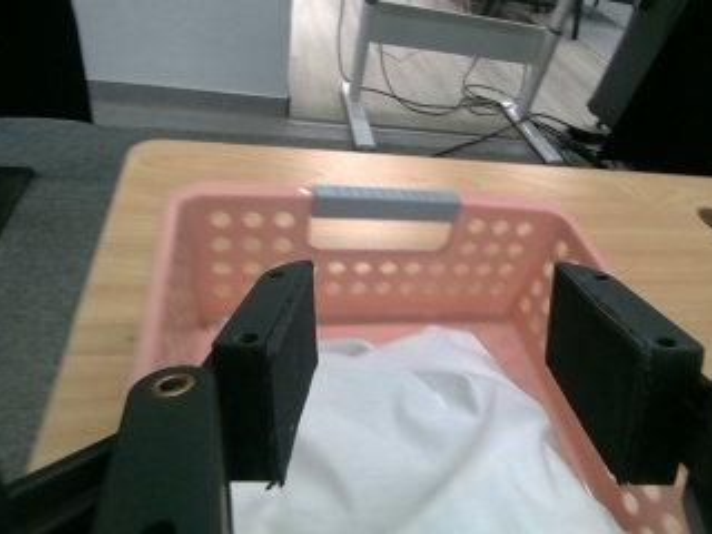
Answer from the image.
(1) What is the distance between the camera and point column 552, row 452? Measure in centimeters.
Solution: approximately 21.6 centimeters
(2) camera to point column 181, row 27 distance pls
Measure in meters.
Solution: approximately 1.499 meters
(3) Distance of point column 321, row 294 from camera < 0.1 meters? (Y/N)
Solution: N
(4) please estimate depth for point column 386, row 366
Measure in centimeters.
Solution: approximately 22.5 centimeters
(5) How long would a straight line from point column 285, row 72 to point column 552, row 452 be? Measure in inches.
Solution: approximately 64.8 inches
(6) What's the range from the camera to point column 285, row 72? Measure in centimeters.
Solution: approximately 164.8 centimeters
